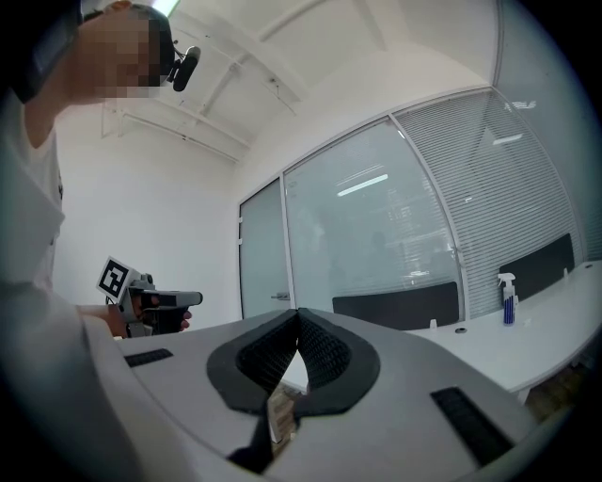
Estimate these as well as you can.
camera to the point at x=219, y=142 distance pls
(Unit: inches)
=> 82.6 in.
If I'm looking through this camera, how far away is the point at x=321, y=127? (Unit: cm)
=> 134.6 cm.
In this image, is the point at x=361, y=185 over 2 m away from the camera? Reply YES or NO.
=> NO.
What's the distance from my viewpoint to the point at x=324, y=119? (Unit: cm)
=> 133.9 cm.
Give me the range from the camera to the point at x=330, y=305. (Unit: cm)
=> 103.4 cm.
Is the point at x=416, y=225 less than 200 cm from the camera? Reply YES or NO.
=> YES.
